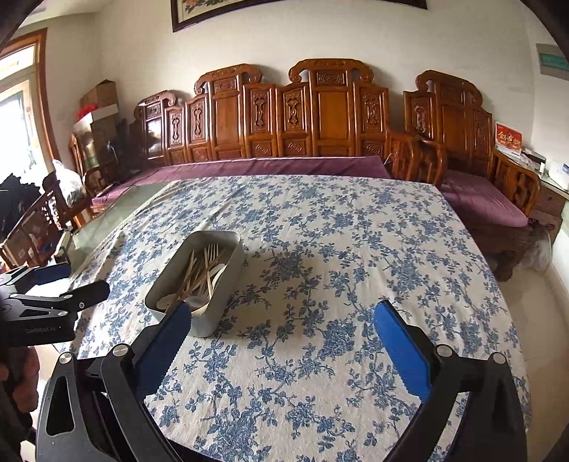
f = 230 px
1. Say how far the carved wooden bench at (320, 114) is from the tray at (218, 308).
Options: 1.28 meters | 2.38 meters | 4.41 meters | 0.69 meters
1.28 meters
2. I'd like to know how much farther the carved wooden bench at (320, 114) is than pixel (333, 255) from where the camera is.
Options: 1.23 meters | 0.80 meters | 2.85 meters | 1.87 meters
0.80 meters
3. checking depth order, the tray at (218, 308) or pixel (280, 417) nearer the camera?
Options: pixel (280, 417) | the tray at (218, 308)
pixel (280, 417)
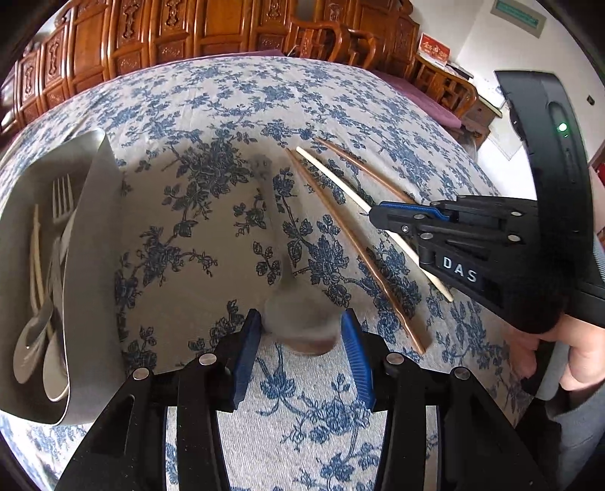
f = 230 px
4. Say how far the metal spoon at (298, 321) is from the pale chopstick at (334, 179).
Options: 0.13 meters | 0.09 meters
0.13 meters
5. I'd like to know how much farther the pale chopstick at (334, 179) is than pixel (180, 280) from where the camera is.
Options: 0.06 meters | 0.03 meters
0.06 meters
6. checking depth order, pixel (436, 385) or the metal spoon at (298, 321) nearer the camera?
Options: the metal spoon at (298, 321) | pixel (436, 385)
pixel (436, 385)
